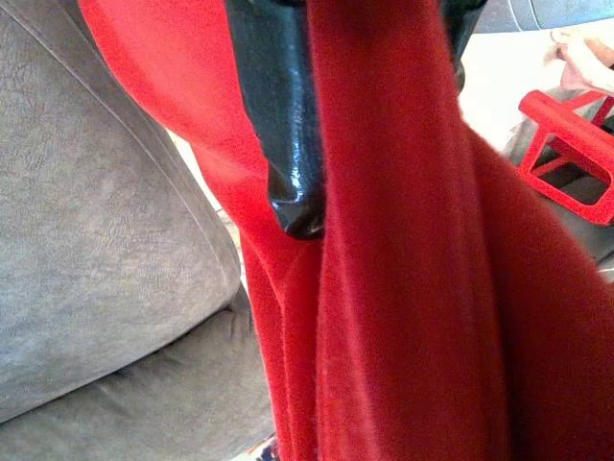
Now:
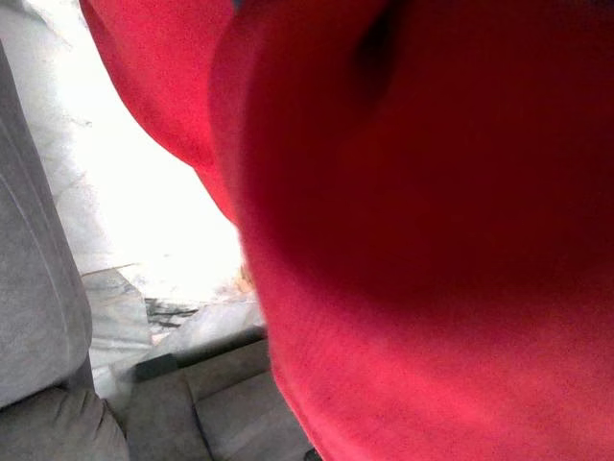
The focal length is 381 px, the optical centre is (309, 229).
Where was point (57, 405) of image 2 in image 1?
[229, 325]
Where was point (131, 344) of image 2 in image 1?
hidden
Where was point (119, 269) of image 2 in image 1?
hidden
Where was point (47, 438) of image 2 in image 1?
[229, 352]
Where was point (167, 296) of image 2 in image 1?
hidden
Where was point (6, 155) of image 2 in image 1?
[117, 96]
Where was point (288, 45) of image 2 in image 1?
out of view
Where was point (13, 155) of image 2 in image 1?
[124, 95]
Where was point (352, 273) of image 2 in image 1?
out of view
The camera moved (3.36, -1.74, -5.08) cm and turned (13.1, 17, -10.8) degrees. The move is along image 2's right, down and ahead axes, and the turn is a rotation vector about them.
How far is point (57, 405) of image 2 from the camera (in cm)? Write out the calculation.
Same point in image 1: (229, 325)
Lens distortion: small
Corrected for the turn = (229, 325) rotated by (-13.1, -17, 10.8) degrees = (54, 412)
Disparity in y = 412 − 405 = 7 px, too small to triangulate
Depth ≈ 51.3 cm
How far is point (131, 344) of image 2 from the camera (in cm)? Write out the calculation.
Same point in image 1: hidden, so can't triangulate
Depth ≈ 123.8 cm
